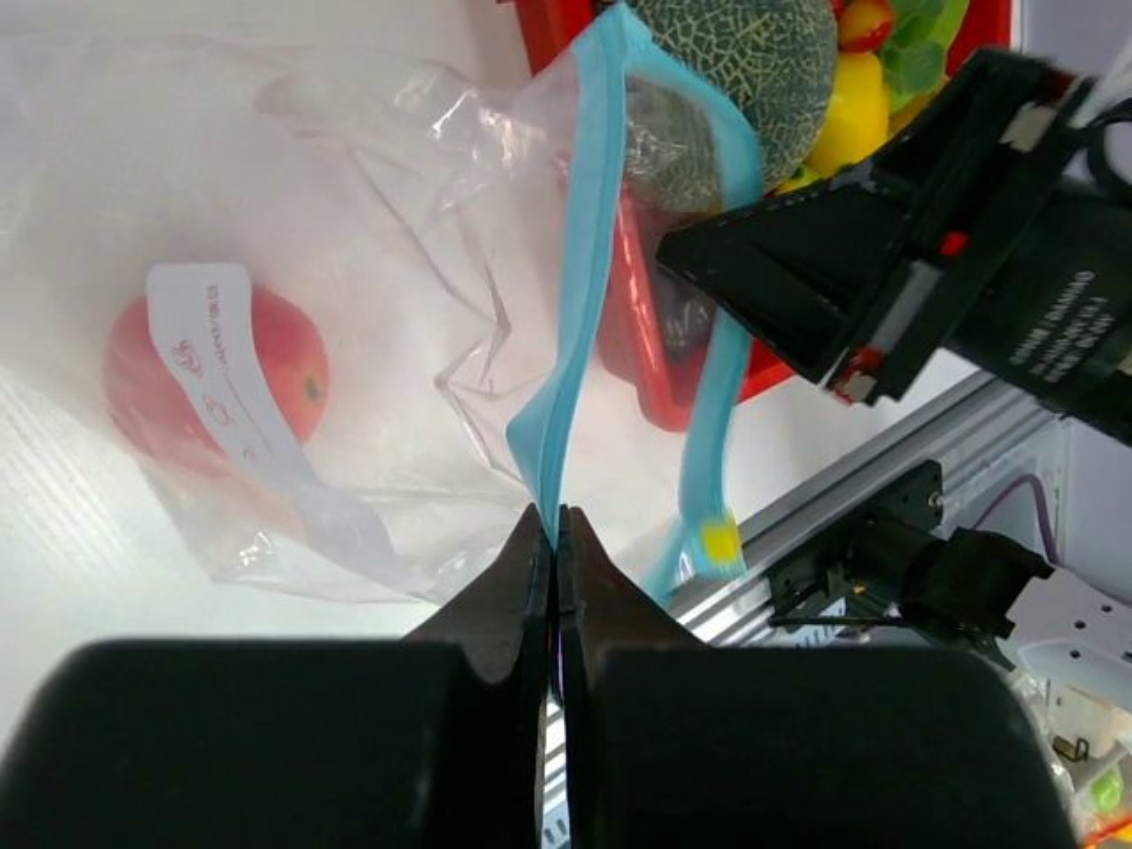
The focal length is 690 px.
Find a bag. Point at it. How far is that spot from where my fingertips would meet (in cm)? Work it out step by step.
Where the fingertips would meet: at (559, 520), depth ≈ 14.9 cm
Bag: at (301, 269), depth ≈ 32.5 cm
Ahead = object depth - fingertip depth = 32.5 - 14.9 = 17.6 cm
Right of the fingertips ≈ -12.4 cm
Down from the fingertips ≈ -9.6 cm
Total distance = sqrt(ahead^2 + right^2 + down^2) = sqrt(17.6^2 + (-12.4)^2 + (-9.6)^2) = 23.6 cm
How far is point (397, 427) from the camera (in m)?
0.356
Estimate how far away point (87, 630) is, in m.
0.321
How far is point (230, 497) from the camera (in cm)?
32.8
